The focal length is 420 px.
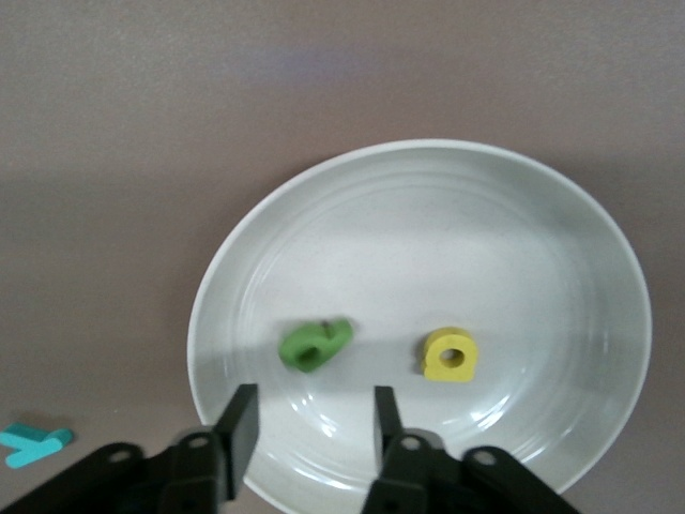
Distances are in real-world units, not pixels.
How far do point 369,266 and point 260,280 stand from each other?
0.049 m

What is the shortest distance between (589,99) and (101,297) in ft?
0.762

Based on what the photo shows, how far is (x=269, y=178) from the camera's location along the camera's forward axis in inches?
6.97

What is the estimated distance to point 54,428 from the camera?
22.1 centimetres

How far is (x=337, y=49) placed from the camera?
16.1cm

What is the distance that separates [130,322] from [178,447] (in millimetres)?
105

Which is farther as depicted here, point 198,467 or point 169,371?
point 169,371

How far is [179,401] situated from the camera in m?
0.214

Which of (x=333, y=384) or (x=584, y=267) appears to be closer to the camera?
(x=584, y=267)

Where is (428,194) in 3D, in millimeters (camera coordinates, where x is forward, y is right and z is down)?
(171, 34, -27)

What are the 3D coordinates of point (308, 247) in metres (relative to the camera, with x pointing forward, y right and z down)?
(0.180, -0.016, -0.005)

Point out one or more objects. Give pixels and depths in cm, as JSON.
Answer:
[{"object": "beige plate", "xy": [535, 225], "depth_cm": 17.1}]

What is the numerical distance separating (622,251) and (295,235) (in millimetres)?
131

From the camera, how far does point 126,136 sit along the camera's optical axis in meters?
0.172

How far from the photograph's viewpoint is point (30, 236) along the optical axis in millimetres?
186

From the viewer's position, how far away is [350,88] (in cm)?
16.5

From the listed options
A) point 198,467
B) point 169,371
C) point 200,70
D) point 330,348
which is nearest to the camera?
point 198,467

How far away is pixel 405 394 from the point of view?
0.676 ft
